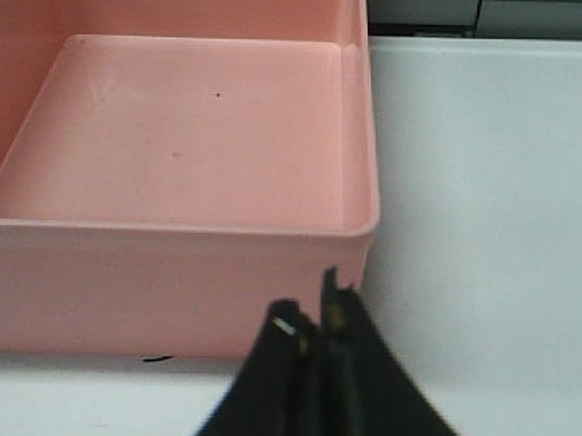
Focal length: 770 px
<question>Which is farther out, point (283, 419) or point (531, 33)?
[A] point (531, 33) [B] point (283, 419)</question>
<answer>A</answer>
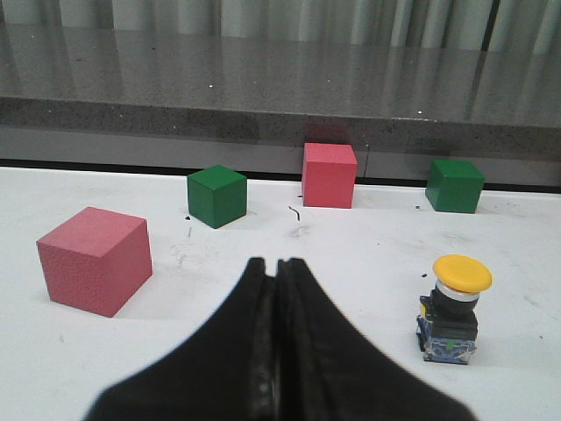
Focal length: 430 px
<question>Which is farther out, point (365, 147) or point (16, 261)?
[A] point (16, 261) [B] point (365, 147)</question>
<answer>B</answer>
